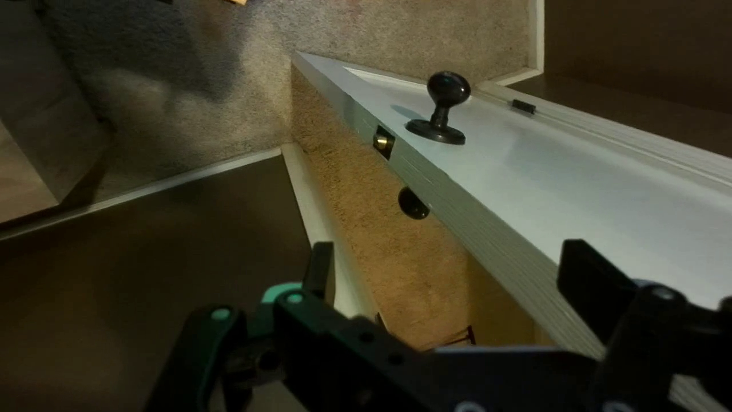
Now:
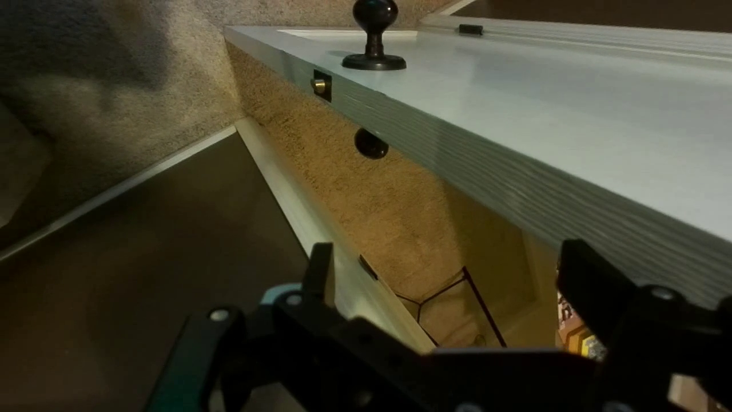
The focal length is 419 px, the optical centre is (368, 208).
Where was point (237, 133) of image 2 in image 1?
[281, 155]
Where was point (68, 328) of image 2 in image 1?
[89, 315]
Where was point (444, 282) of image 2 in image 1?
[447, 337]
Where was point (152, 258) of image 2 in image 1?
[180, 265]
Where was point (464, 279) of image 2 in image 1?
[467, 338]
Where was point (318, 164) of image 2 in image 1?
[349, 198]
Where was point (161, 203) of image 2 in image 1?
[198, 210]
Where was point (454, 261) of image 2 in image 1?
[461, 318]
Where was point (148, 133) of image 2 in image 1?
[200, 139]
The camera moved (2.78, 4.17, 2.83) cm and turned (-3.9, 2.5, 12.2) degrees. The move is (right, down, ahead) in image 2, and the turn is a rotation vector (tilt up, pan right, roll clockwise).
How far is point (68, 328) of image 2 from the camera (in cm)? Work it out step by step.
In image 1: (89, 315)
Lens distortion: small
Corrected for the turn = (89, 315) rotated by (3.9, -2.5, -12.2) degrees = (94, 347)
Parallax in x = 94 − 68 = 26 px
Pixels from centre = 94 − 368 = -274 px
Depth = (focal length × move right − pixels from centre × move ahead) ÷ parallax = (419 × 2.78 − (-274) × 2.83) ÷ 26 = (1164.82 − (-775.42)) ÷ 26 = 1940.24 ÷ 26 = 74.6 cm
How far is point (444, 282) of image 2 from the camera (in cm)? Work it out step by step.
In image 1: (447, 337)
Lens distortion: small
Corrected for the turn = (447, 337) rotated by (3.9, -2.5, -12.2) degrees = (449, 289)
Parallax in y = 289 − 282 = 7 px, too small to triangulate
Estimated depth ≈ 206.4 cm
